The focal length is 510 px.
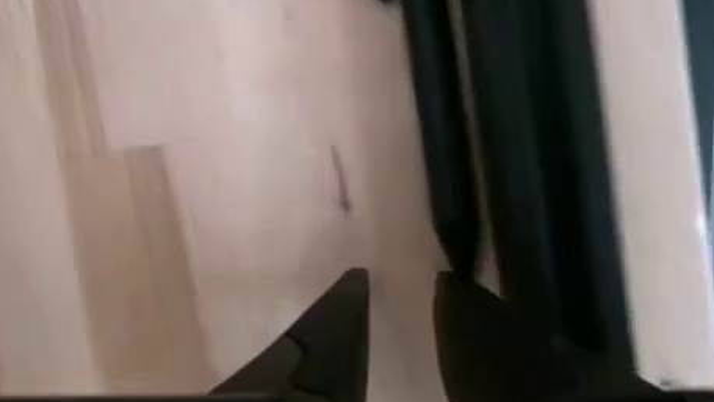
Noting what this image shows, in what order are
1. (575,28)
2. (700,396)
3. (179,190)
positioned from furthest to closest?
(179,190)
(575,28)
(700,396)

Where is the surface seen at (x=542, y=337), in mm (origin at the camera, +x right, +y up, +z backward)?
(27, -20, -72)

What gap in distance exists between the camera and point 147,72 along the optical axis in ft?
0.386

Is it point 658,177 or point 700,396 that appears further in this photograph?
point 658,177

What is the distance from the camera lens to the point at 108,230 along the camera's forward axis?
120 mm

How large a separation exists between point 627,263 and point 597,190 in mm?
18

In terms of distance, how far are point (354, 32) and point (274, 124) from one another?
0.090 ft

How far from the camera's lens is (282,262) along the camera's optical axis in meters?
0.117

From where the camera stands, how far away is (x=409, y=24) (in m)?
0.108

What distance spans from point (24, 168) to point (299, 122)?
0.068 meters

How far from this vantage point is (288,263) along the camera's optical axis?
0.384 ft

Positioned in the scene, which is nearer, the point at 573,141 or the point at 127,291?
the point at 573,141

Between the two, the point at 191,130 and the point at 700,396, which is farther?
the point at 191,130

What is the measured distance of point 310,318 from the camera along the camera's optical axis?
3.13 inches

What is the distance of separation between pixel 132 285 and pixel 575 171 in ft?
0.333

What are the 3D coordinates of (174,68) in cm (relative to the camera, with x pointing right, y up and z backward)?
(-4.2, 3.1, -11.7)

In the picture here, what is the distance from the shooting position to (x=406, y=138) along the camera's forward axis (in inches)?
4.38

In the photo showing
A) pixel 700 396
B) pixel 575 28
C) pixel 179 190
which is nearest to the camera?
pixel 700 396

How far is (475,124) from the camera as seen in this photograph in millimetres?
104

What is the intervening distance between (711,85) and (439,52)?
0.188ft

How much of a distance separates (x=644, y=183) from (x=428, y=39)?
54 millimetres

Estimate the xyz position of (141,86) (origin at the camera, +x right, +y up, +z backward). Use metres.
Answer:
(-0.050, 0.027, -0.118)

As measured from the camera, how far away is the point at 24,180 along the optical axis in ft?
0.398
